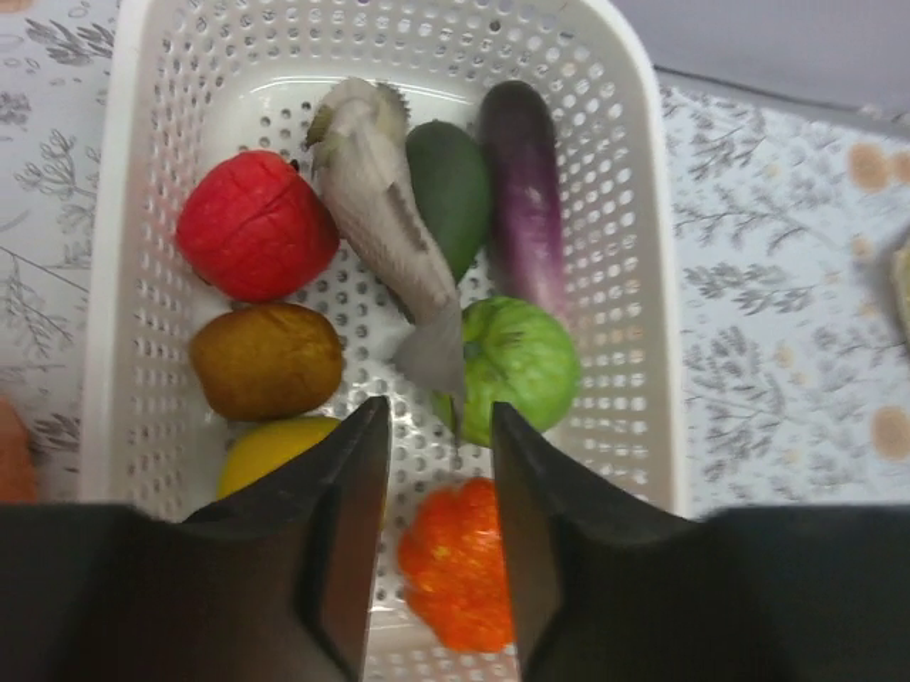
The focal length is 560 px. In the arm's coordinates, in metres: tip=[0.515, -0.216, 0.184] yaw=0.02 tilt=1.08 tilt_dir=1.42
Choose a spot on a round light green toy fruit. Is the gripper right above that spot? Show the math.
Round light green toy fruit: pixel (522, 363)
Spot straight below the gripper: (352, 430)
Gap right in the image ≈ 0.062 m
Gap up in the image ≈ 0.028 m
Image right, in the arm's axes = (cos(yaw), sin(yaw)) = (cos(0.02), sin(0.02)) = (1.000, 0.020)
Image up, in the arm's axes = (-sin(yaw), cos(yaw)) = (-0.020, 1.000)
Move = gap right × image right + gap up × image up = 0.062 × (1.000, 0.020) + 0.028 × (-0.020, 1.000) = (0.061, 0.029) m
Goal = tip + move = (0.515, -0.216) + (0.061, 0.029) = (0.576, -0.187) m
Length of the move = √(0.061² + 0.029²) = 0.068 m
Lined up (within 0.02 m)? 0.068 ≥ 0.02, so no
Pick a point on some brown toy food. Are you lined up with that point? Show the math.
Brown toy food: pixel (266, 361)
Spot straight below the gripper: (352, 430)
Gap right in the image ≈ -0.045 m
Gap up in the image ≈ 0.028 m
Image right, in the arm's axes = (cos(yaw), sin(yaw)) = (cos(0.02), sin(0.02)) = (1.000, 0.020)
Image up, in the arm's axes = (-sin(yaw), cos(yaw)) = (-0.020, 1.000)
Move = gap right × image right + gap up × image up = -0.045 × (1.000, 0.020) + 0.028 × (-0.020, 1.000) = (-0.046, 0.027) m
Goal = tip + move = (0.515, -0.216) + (-0.046, 0.027) = (0.469, -0.189) m
Length of the move = √((-0.046)² + 0.027²) = 0.053 m
Lined up (within 0.02 m)? 0.053 ≥ 0.02, so no
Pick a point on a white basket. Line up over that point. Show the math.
White basket: pixel (216, 77)
Spot straight below the gripper: (352, 430)
Gap right in the image ≈ -0.078 m
Gap up in the image ≈ 0.172 m
Image right, in the arm's axes = (cos(yaw), sin(yaw)) = (cos(0.02), sin(0.02)) = (1.000, 0.020)
Image up, in the arm's axes = (-sin(yaw), cos(yaw)) = (-0.020, 1.000)
Move = gap right × image right + gap up × image up = -0.078 × (1.000, 0.020) + 0.172 × (-0.020, 1.000) = (-0.081, 0.170) m
Goal = tip + move = (0.515, -0.216) + (-0.081, 0.170) = (0.434, -0.046) m
Length of the move = √((-0.081)² + 0.170²) = 0.188 m
Lined up before moving (within 0.02 m)? 0.188 ≥ 0.02, so no
